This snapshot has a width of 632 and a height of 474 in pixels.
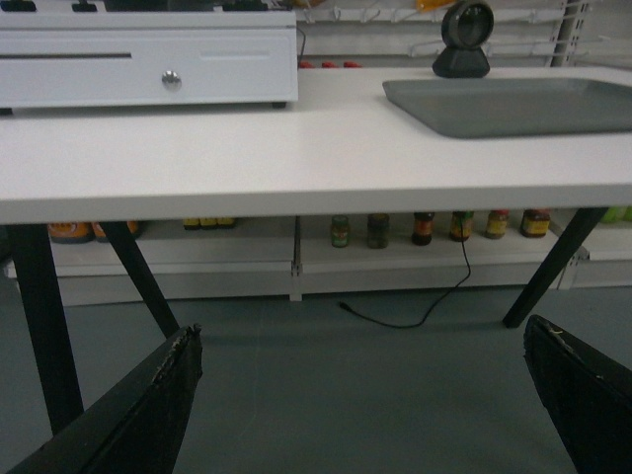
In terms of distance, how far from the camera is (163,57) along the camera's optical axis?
1.520ft

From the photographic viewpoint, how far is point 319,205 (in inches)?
14.24

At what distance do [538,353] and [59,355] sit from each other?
698 mm

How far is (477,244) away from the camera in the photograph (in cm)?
136.6

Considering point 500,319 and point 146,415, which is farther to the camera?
point 500,319

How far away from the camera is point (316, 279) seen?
52.06 inches

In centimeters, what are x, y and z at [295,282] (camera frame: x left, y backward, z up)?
(9.9, -132.2, -13.0)

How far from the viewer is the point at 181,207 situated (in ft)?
1.148

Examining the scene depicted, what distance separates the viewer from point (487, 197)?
36.6cm

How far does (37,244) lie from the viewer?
0.511 m

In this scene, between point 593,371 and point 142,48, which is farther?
point 142,48

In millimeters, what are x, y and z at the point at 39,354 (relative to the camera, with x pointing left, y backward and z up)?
(417, -579, -162)

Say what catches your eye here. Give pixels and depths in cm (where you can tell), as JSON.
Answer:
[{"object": "white cash drawer", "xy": [147, 63], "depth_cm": 46.5}, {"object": "tray", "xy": [513, 104]}]

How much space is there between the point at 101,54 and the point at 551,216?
5.114ft

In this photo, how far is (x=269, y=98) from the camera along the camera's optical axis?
1.627ft

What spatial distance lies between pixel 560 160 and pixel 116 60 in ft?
1.672

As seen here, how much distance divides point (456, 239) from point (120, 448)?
4.590ft

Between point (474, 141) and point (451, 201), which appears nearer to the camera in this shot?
point (451, 201)
